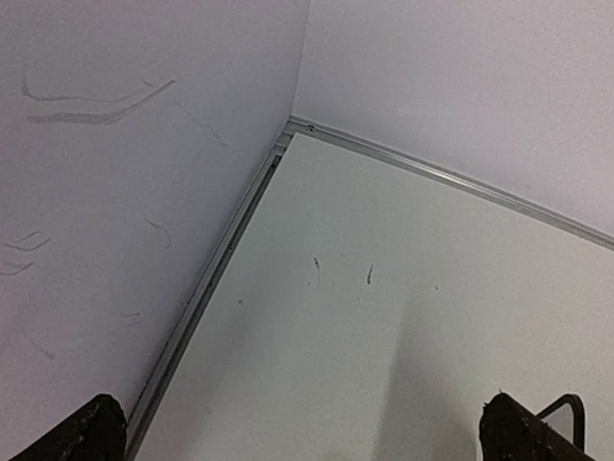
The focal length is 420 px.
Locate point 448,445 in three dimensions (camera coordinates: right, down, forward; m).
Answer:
(0.143, 0.221, 0.375)

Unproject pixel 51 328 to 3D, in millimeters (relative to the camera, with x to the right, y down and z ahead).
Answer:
(-140, 56, 198)

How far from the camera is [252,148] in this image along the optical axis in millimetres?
483

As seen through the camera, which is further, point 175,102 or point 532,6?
point 532,6

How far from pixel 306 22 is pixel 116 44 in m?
0.395

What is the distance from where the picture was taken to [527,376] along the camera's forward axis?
16.84 inches

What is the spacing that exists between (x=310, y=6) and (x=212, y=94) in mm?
268

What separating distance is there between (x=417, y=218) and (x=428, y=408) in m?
0.247

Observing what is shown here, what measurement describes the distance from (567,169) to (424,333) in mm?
347

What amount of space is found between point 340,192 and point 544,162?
1.028 ft

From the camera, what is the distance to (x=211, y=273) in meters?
0.453

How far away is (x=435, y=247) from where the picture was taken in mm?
519

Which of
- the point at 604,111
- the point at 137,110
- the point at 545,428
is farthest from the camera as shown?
the point at 604,111

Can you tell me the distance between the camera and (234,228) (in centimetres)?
49.1

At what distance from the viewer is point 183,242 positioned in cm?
36.7

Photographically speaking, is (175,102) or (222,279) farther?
(222,279)

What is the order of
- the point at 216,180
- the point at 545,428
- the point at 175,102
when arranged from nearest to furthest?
1. the point at 545,428
2. the point at 175,102
3. the point at 216,180

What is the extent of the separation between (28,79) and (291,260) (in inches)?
14.64

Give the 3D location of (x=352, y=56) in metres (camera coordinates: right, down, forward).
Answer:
(0.061, -0.234, 0.530)

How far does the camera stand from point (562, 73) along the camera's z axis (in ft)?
1.453

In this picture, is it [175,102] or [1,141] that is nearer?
[1,141]

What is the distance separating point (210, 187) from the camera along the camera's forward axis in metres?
0.388

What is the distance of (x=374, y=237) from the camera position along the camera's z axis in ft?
1.686
